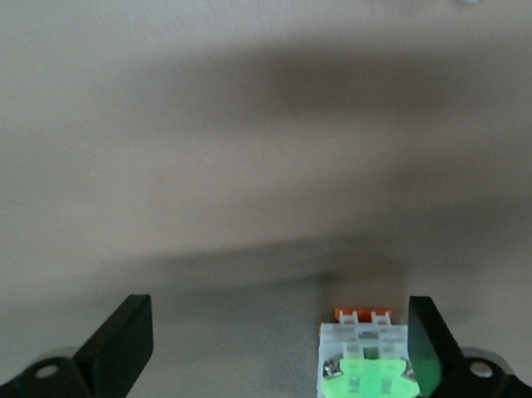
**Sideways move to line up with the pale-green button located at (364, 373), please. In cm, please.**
Right: 3.1 centimetres

